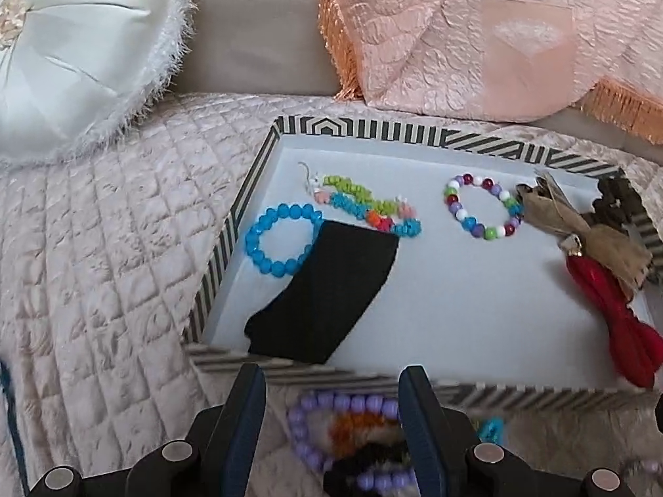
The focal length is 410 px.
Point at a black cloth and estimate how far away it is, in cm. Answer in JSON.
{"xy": [329, 294], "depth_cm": 22.4}
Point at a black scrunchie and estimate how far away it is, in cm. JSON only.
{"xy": [340, 478], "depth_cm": 17.8}
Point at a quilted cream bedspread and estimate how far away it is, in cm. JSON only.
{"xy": [73, 268], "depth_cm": 28.1}
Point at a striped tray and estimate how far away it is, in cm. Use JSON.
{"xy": [467, 395], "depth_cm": 19.3}
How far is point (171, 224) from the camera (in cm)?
31.0
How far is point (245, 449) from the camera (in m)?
0.09
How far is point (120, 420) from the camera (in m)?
0.21
